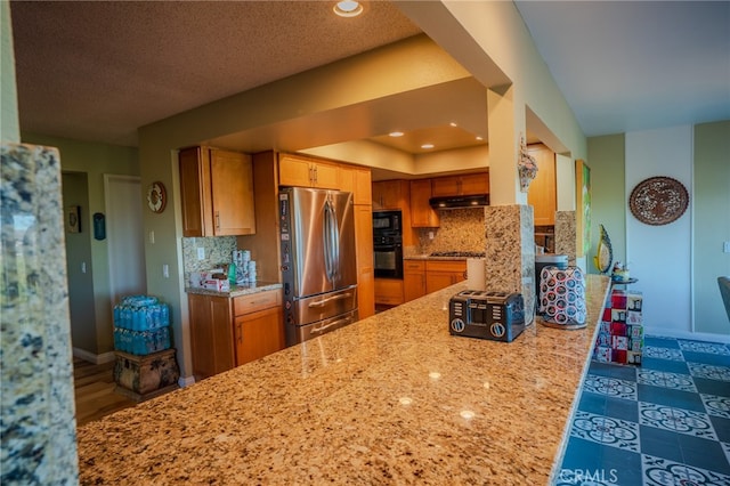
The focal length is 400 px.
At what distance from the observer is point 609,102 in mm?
3424

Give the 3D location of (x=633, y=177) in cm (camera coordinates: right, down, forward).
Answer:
(322, -79, 474)

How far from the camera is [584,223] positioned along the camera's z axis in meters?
4.16

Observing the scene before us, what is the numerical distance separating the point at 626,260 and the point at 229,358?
464 cm

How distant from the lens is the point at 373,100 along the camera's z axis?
218 cm

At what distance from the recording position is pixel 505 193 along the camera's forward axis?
1.77 metres

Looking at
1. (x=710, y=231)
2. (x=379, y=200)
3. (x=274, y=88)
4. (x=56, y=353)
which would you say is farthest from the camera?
(x=379, y=200)

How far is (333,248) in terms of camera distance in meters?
3.79

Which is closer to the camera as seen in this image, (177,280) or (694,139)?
(177,280)

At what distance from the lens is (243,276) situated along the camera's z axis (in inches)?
144

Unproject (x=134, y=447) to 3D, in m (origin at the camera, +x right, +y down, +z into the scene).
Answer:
(-0.49, 0.43, 0.83)

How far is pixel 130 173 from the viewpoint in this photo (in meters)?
4.41

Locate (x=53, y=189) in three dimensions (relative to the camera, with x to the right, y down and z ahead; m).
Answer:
(-0.30, -0.05, 0.38)

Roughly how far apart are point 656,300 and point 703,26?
3.56 meters

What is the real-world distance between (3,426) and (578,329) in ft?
5.86

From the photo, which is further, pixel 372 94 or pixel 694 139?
pixel 694 139

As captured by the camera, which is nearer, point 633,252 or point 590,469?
point 590,469

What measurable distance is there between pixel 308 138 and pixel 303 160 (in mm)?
771

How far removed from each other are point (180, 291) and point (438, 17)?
3.05 meters

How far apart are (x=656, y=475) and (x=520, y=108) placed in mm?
2084

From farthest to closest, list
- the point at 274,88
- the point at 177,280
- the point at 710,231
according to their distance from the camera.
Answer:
the point at 710,231
the point at 177,280
the point at 274,88

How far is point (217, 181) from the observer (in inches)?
131

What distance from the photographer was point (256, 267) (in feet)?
12.2
